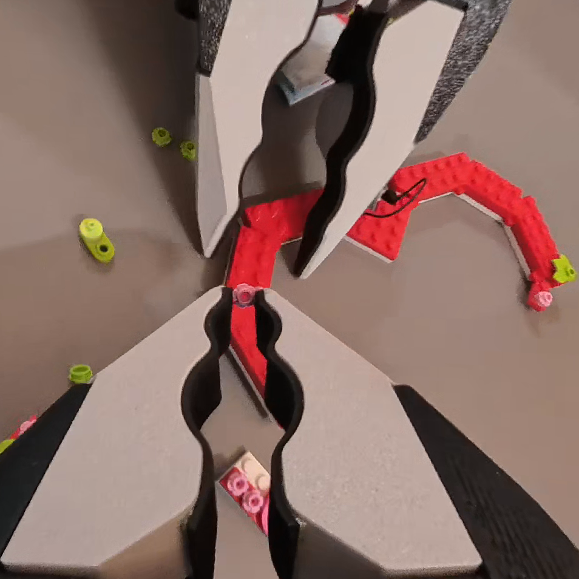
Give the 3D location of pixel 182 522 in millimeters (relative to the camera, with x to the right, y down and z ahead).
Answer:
(-16, 34, 65)

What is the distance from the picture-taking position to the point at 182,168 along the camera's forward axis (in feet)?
0.662

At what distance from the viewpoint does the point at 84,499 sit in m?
0.068

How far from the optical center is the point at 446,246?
9.74 inches

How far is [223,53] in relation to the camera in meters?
0.151

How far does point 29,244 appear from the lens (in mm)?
167

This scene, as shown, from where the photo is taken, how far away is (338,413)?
88 mm

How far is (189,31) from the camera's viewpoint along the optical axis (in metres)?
0.224

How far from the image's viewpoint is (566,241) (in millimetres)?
283

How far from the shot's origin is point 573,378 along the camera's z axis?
0.255 metres

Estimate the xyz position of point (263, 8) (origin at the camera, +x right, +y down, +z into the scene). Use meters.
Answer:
(-0.009, -0.079, 0.149)

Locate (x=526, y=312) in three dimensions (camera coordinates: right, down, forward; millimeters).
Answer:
(116, 14, 256)
